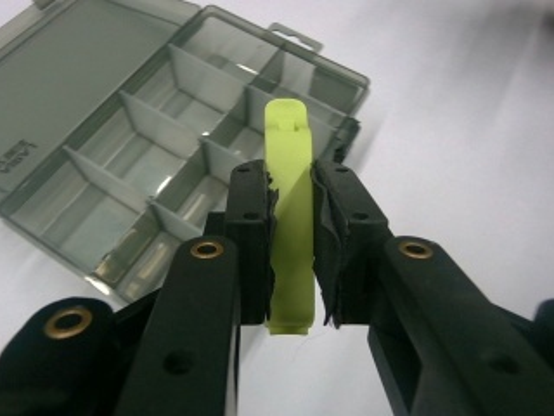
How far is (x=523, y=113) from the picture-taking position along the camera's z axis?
30.6cm

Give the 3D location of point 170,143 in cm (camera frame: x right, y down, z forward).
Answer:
(-7.1, -4.3, 24.7)

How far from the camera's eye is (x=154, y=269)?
22.4 centimetres

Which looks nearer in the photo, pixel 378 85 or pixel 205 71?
pixel 205 71

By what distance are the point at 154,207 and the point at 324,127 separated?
0.111 m

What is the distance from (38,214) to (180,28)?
156mm

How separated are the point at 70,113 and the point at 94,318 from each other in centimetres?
24.7

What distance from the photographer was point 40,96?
266 mm

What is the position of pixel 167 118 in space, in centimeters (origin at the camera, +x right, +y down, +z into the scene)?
(-6.6, -5.3, 22.3)

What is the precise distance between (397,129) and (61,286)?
0.252 metres

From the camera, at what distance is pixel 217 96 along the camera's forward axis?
0.863 feet

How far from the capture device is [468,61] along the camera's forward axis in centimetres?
32.6

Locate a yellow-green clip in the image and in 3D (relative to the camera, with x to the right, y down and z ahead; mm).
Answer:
[289,215], at (3, 2, 105)

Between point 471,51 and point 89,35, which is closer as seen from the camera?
point 89,35

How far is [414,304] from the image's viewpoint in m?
0.061

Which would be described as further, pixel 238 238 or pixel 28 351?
pixel 238 238

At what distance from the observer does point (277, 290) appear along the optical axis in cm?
9.7

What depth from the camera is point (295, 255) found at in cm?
10.1
